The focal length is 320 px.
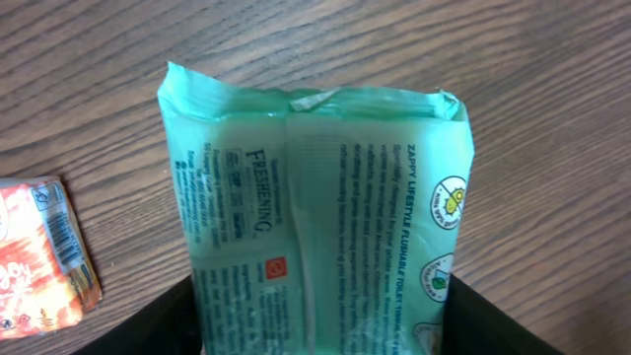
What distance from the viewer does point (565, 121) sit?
0.191 metres

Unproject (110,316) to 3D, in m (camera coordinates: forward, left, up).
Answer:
(0.185, 0.120, -0.080)

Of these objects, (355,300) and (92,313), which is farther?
(92,313)

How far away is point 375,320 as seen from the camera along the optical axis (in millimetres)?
80

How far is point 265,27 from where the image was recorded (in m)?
0.165

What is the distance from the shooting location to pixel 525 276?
8.16 inches

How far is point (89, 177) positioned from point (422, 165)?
0.176 m

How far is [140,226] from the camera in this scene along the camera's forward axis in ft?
0.581

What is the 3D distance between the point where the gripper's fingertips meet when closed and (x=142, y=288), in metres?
0.136

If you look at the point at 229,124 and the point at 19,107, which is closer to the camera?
the point at 229,124

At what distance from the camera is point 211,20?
0.162 m

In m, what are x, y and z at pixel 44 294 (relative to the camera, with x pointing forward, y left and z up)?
(0.155, 0.133, -0.057)

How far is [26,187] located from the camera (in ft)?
0.477

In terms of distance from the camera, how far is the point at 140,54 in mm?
161

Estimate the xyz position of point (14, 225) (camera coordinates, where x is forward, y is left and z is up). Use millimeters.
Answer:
(145, 139, -22)

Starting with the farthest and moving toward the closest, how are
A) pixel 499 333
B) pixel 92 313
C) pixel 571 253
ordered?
pixel 571 253
pixel 92 313
pixel 499 333

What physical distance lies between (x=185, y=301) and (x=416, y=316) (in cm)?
5.8

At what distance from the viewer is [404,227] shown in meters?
0.074

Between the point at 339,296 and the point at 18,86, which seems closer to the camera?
the point at 339,296

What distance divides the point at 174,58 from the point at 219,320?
13.8 centimetres

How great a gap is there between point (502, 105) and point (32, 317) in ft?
0.902

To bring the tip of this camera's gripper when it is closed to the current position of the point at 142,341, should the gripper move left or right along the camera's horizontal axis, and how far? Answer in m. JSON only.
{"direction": "left", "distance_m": 0.033}

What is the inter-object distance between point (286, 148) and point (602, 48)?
0.220 meters

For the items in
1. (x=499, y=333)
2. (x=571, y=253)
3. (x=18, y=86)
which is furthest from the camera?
(x=571, y=253)

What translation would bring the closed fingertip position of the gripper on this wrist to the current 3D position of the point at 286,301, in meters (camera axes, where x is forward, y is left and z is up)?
(-0.016, 0.006, 0.003)

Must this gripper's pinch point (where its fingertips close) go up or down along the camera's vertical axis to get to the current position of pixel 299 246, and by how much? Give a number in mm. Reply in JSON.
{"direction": "up", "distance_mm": 18}

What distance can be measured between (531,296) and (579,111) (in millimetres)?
121
